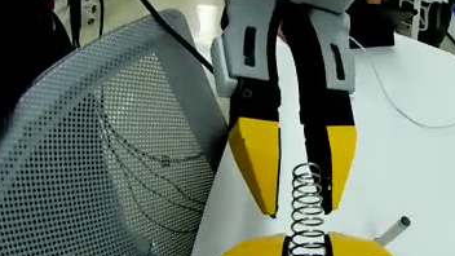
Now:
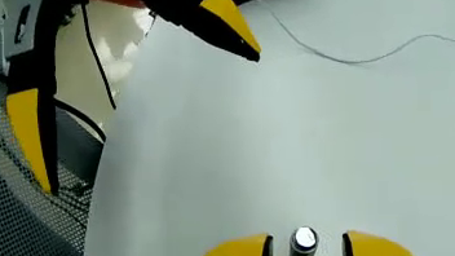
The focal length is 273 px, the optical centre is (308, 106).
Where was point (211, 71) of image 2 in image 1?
hidden
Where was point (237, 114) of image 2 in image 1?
hidden
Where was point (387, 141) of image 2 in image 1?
[437, 185]
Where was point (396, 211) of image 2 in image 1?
[436, 230]
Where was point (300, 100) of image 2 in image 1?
[386, 141]
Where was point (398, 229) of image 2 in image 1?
[436, 241]
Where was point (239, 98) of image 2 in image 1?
hidden
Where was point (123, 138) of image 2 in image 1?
hidden
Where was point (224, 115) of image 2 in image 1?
hidden
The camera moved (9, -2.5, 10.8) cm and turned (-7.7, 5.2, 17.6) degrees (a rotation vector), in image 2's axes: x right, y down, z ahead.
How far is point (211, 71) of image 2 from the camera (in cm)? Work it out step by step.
Same point in image 1: hidden, so can't triangulate
Estimated depth: about 31.4 cm
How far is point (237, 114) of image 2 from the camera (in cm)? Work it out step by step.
Same point in image 1: hidden, so can't triangulate
Estimated depth: about 26.9 cm
